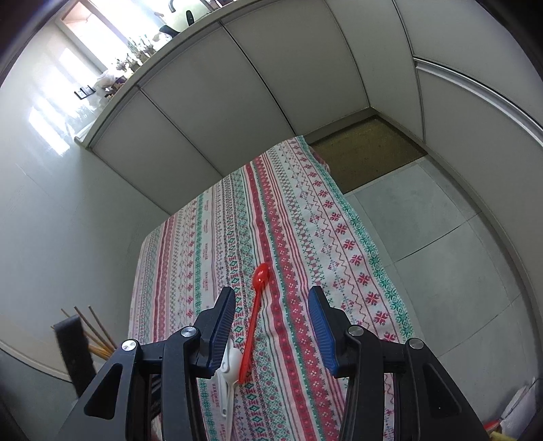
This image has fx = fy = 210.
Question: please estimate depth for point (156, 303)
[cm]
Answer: Estimated at 43.5 centimeters.

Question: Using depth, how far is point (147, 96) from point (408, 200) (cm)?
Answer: They're about 106.6 centimeters apart.

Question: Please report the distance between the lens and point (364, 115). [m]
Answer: Looks like 0.830 meters.

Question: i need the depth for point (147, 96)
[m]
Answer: About 0.587 meters.

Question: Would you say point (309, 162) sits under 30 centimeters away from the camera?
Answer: No

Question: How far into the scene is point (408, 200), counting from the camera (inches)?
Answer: The camera is 23.3 inches from point (408, 200).

